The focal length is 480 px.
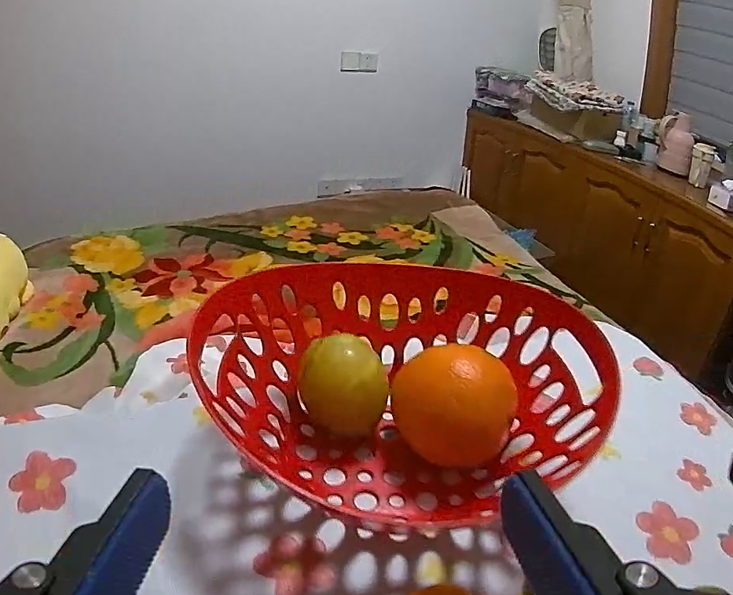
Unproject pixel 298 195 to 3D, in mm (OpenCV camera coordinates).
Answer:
(-309, -476, 2198)

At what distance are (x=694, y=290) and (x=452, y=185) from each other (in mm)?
1438

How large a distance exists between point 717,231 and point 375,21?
5.215ft

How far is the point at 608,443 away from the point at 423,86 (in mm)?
2107

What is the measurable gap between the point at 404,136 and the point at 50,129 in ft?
5.237

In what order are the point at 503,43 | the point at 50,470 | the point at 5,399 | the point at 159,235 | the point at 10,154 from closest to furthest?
the point at 50,470 < the point at 5,399 < the point at 159,235 < the point at 10,154 < the point at 503,43

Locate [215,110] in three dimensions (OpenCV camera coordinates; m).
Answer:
(-0.616, -0.797, 1.848)

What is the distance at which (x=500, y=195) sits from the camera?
7.110 feet

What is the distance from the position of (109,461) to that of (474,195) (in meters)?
2.283

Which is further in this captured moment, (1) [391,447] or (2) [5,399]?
(2) [5,399]

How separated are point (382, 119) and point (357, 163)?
241 mm

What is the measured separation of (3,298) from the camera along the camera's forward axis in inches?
30.37

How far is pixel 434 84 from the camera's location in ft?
7.012

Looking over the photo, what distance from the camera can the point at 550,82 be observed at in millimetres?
1684

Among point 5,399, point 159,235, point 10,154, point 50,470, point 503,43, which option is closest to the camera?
point 50,470

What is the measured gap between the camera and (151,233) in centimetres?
124.7

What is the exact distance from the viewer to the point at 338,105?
2038 millimetres

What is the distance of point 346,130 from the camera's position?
2.116m

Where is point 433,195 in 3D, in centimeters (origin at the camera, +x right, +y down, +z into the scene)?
(22.2, -34.1, 156.9)

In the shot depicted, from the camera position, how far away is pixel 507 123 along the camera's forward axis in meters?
2.013

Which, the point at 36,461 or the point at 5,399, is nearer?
the point at 36,461

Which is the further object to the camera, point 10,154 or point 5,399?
point 10,154

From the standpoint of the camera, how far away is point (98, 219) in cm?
186.3
